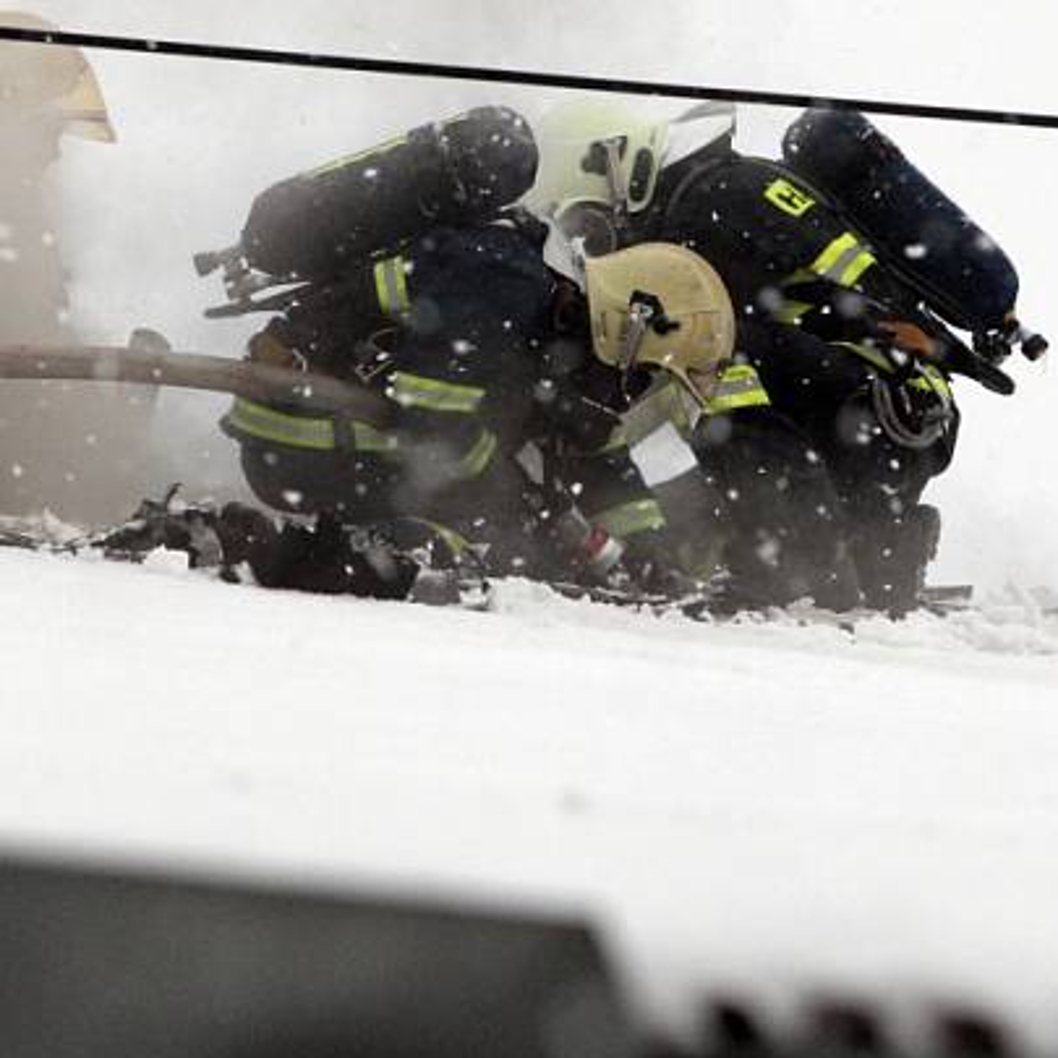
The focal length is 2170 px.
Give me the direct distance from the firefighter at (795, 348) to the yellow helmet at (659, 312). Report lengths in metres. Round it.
0.3 m
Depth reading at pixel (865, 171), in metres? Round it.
3.7 m
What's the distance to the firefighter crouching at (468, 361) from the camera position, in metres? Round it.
3.5 m
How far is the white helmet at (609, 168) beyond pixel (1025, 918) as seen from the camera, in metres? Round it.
2.4 m
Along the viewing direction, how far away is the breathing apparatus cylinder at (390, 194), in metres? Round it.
3.5 m
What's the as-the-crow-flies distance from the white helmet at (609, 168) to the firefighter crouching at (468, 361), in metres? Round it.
0.5 m
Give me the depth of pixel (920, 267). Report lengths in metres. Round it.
3.7 m
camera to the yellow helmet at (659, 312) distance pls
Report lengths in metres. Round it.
3.5 m
